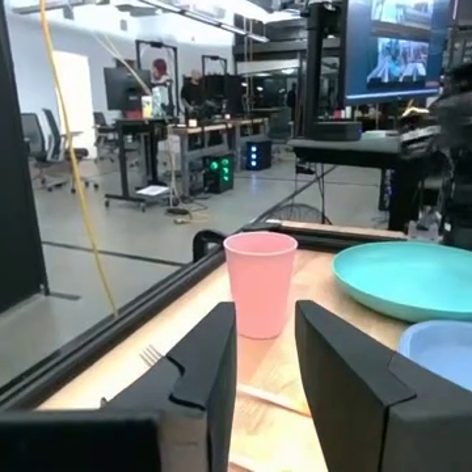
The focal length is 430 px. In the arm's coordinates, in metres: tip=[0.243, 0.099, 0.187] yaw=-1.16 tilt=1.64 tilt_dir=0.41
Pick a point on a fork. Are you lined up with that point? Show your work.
Fork: pixel (285, 404)
Where the gripper would land if lowered vertically: below the picture
Gap right in the picture ~ 0.042 m
Gap up in the picture ~ 0.223 m
Picture right, in the arm's axes = (cos(yaw), sin(yaw)) = (cos(-1.16), sin(-1.16)) = (0.399, -0.917)
Picture up, in the arm's axes = (-sin(yaw), cos(yaw)) = (0.917, 0.399)
Move = gap right * picture right + gap up * picture up = 0.042 * (0.399, -0.917) + 0.223 * (0.917, 0.399) = (0.221, 0.050) m
Target = tip + move = (0.243, 0.099) + (0.221, 0.050) = (0.464, 0.149) m
Distance to move = sqrt(0.221**2 + 0.050**2) = 0.227 m
Lined up (within 0.02 m)? 0.227 >= 0.02, so no
